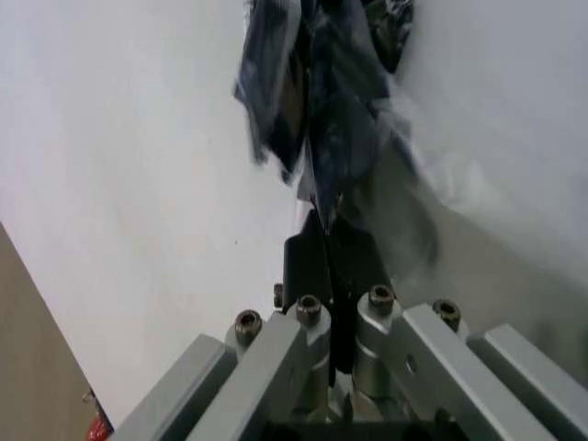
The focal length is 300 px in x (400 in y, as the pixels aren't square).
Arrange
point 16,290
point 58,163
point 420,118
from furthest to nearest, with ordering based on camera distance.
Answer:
point 16,290, point 58,163, point 420,118

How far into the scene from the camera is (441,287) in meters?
0.135

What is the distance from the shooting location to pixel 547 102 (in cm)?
11.7

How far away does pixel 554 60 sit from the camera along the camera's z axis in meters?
0.113

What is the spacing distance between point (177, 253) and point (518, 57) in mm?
279

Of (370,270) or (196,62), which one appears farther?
(196,62)

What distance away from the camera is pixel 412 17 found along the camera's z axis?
5.08 inches

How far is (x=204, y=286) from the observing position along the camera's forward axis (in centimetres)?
28.7

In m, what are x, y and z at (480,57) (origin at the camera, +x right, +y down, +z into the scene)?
(0.080, -0.052, 0.124)

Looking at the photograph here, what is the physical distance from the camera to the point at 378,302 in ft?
0.290

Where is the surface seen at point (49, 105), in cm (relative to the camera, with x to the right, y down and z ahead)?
(-28.7, -10.4, 34.9)

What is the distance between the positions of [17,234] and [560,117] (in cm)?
81.8

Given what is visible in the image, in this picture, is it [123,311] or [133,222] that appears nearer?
[133,222]

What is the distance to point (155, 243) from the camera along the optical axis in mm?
312

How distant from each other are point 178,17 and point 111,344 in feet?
1.440

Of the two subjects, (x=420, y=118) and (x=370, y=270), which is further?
(x=420, y=118)

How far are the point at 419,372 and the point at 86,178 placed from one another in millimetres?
401

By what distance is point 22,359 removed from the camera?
1558mm

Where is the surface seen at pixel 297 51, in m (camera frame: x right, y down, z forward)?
(0.002, -0.046, 0.108)

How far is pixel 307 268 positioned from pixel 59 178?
1.434 ft

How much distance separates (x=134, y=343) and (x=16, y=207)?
33.7 centimetres

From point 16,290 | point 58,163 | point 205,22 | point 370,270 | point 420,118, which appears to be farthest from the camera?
point 16,290

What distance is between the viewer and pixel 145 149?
273mm
